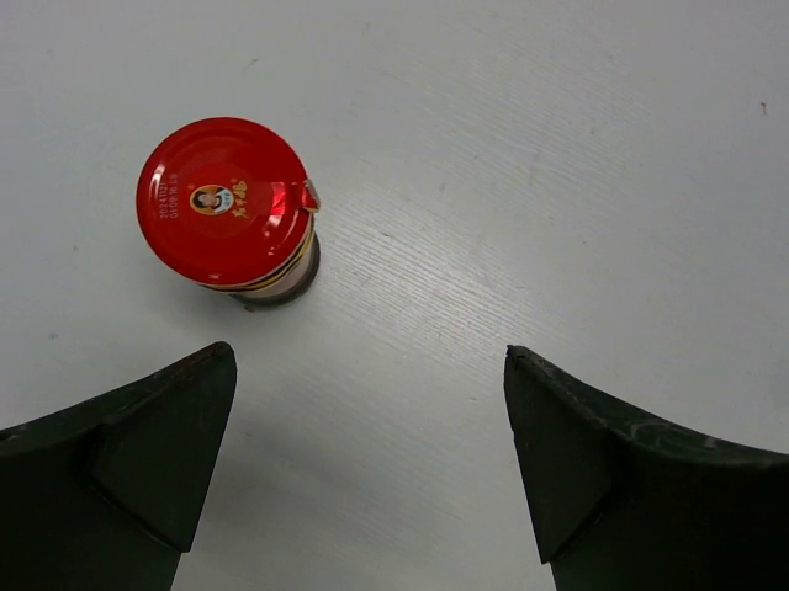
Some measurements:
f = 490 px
the red-capped brown jar at [228, 209] offset from the jaw tips along pointing direction = 5.9 centimeters
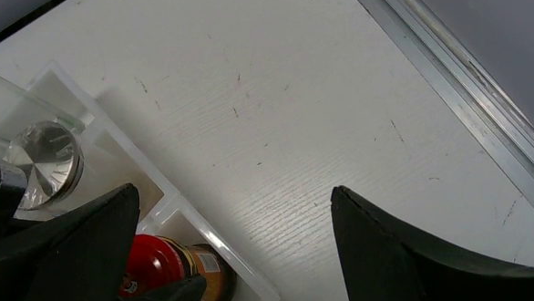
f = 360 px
the jar offset from the jaw tips along pointing direction = 1.7 centimeters
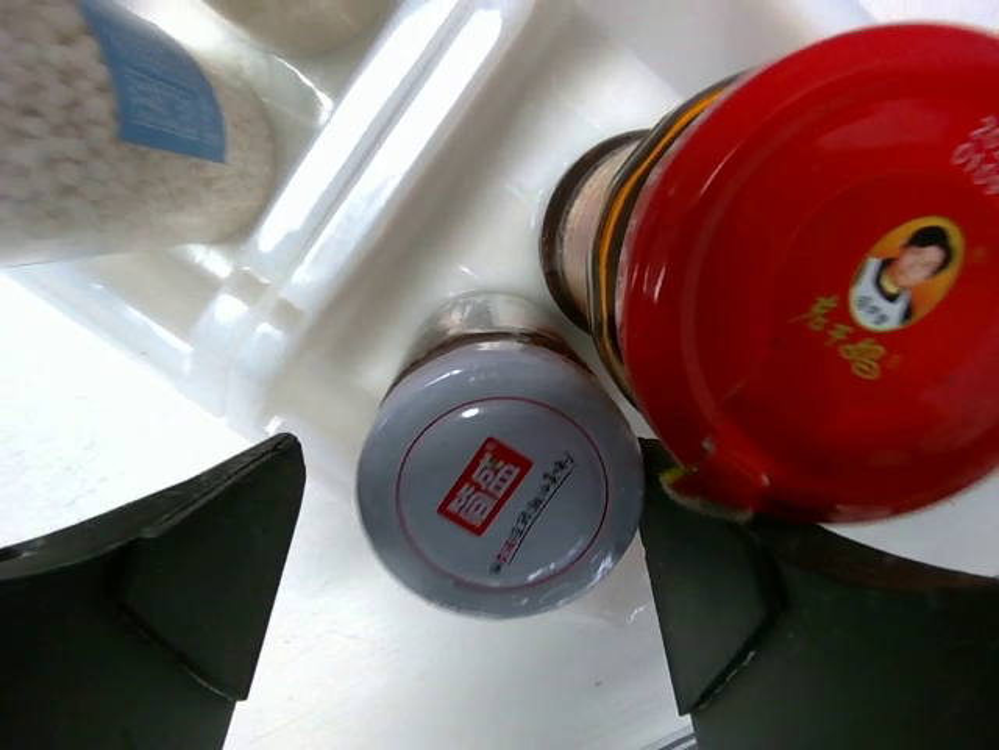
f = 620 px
the white tray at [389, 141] offset from the jaw tips along pointing direction = 4.1 centimeters
